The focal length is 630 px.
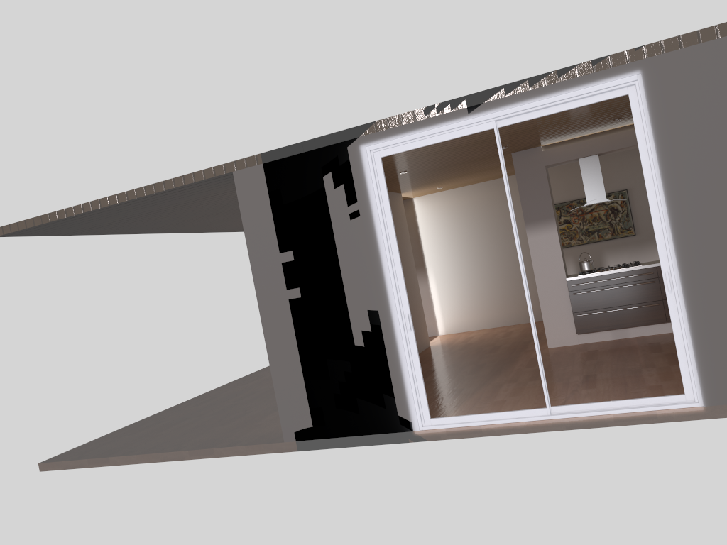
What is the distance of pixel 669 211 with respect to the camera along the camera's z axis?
481cm

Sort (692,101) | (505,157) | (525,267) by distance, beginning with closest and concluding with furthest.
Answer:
(692,101)
(505,157)
(525,267)

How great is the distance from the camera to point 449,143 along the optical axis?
6889 mm

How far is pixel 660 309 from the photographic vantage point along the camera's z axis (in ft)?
26.1

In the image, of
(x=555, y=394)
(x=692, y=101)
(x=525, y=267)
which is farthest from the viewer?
(x=525, y=267)

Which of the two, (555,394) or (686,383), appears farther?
(555,394)

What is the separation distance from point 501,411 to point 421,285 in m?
6.48

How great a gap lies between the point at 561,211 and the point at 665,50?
6.56 m

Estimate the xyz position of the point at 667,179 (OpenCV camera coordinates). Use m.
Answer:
(2.32, -0.71, 4.80)

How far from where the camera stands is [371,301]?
226 inches

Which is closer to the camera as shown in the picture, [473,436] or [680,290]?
[680,290]

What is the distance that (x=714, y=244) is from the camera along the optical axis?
472 cm

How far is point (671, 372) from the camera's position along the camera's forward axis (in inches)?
237

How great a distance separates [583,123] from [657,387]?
126 inches

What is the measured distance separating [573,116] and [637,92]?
1.81m

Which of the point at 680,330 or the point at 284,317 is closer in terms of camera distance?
the point at 680,330

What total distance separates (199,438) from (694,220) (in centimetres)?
541

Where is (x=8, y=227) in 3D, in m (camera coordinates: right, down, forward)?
(-4.11, -0.52, 7.29)

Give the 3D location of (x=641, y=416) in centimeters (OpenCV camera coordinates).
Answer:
(220, 115, 499)

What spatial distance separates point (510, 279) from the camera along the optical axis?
11.6 meters

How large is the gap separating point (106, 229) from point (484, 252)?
21.6 ft

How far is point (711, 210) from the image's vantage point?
4712 mm

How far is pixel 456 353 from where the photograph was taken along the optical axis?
9575 millimetres
